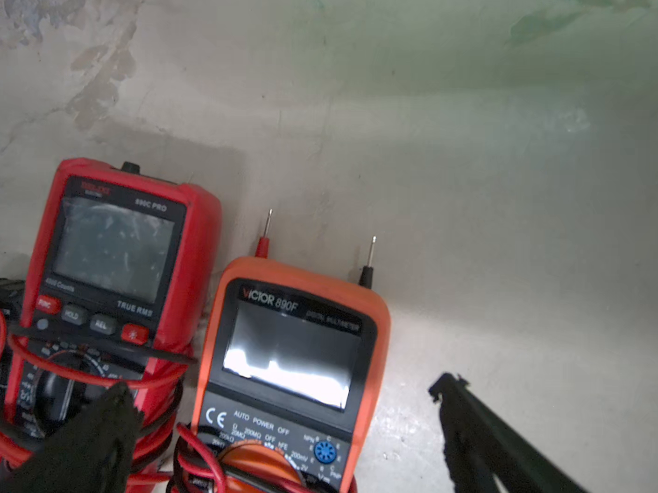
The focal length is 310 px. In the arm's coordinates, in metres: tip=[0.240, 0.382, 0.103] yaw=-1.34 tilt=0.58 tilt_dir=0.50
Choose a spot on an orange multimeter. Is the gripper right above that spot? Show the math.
Orange multimeter: at (294, 348)
Where the gripper would land: (304, 356)
Gap right in the image ≈ -0.004 m
Gap up in the image ≈ 0.003 m
Image right, in the arm's axes = (cos(yaw), sin(yaw)) = (cos(-1.34), sin(-1.34)) = (0.229, -0.973)
Image up, in the arm's axes = (-sin(yaw), cos(yaw)) = (0.973, 0.229)
Move = gap right × image right + gap up × image up = -0.004 × (0.229, -0.973) + 0.003 × (0.973, 0.229) = (0.002, 0.005) m
Target = tip + move = (0.240, 0.382) + (0.002, 0.005) = (0.242, 0.387) m
Length of the move = √(0.002² + 0.005²) = 0.005 m
Lined up (within 0.02 m)? 0.005 < 0.02, so yes
